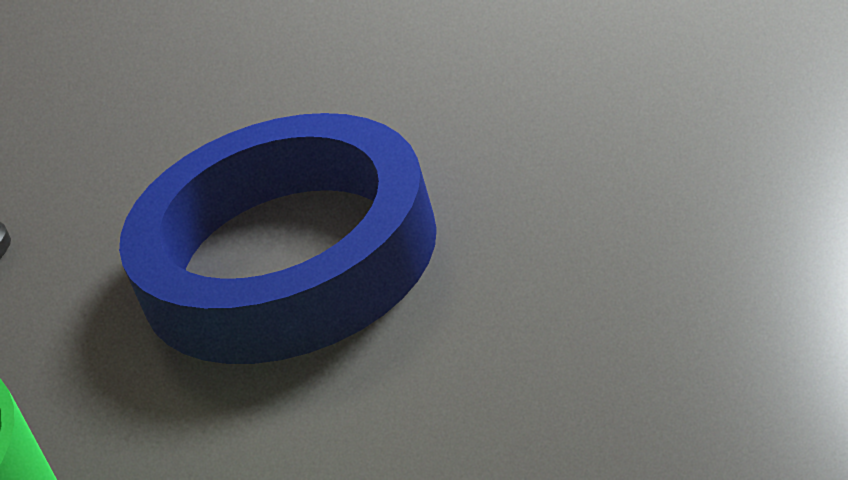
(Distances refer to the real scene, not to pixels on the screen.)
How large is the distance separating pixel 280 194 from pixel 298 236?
0.089 feet

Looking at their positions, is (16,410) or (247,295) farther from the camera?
(247,295)

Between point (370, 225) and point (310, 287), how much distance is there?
0.105 feet

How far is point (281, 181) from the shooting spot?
580 mm

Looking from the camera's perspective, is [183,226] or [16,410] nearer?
[16,410]

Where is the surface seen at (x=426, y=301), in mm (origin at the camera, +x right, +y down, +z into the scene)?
(1, 20, 518)

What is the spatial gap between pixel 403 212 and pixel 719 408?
12.4 cm

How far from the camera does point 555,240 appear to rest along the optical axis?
20.76 inches

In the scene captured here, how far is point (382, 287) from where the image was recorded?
513 millimetres

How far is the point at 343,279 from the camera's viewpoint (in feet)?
1.646

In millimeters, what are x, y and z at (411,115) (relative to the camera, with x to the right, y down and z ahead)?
(-5, -47, 606)

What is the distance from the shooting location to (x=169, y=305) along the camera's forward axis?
20.11 inches

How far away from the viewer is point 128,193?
0.610 metres

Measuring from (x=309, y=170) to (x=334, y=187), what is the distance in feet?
0.035

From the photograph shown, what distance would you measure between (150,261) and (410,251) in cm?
8.6

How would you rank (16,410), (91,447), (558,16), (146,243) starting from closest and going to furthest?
1. (16,410)
2. (91,447)
3. (146,243)
4. (558,16)

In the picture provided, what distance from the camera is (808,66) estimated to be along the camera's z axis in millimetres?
571

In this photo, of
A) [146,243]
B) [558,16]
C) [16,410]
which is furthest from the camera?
[558,16]

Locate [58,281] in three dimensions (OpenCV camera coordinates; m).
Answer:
(-0.130, 0.015, 0.575)

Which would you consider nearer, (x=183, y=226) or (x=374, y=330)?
(x=374, y=330)

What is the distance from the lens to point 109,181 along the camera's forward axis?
24.39 inches

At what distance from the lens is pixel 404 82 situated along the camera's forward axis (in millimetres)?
626

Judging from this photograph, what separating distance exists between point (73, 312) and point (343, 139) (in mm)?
111
